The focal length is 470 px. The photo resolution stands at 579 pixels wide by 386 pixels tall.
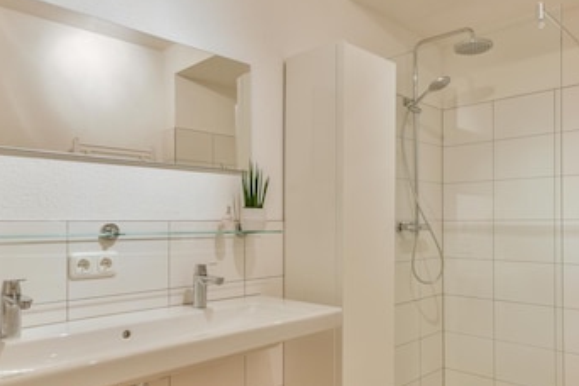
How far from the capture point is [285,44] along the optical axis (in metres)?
2.17

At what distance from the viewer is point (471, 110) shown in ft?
7.99

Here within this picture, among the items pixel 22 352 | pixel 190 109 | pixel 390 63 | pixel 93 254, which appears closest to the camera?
pixel 22 352

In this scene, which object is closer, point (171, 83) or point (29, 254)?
point (29, 254)

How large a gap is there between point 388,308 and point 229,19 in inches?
55.8

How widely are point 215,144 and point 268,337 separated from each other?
796mm

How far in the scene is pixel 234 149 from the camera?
6.33ft

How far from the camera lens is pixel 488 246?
91.4 inches

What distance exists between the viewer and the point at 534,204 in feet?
7.21

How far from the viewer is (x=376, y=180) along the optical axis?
2.05 meters

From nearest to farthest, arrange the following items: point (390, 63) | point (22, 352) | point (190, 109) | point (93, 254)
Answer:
point (22, 352) < point (93, 254) < point (190, 109) < point (390, 63)

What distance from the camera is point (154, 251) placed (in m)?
1.68

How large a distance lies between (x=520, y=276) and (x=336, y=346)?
3.28ft

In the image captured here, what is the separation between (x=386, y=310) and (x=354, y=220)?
47 centimetres

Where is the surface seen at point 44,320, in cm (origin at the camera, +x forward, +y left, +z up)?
(141, 73, -39)

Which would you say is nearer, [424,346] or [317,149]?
[317,149]

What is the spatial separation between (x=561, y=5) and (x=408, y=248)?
158cm

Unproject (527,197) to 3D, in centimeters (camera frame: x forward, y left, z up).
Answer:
(222, -114, -2)

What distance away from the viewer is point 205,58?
6.12ft

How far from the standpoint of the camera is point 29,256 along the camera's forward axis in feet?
4.60

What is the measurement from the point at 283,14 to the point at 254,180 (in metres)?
0.79

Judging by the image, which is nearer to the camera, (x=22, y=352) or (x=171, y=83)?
(x=22, y=352)

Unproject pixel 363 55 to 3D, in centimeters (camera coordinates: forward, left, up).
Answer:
(203, -32, 58)
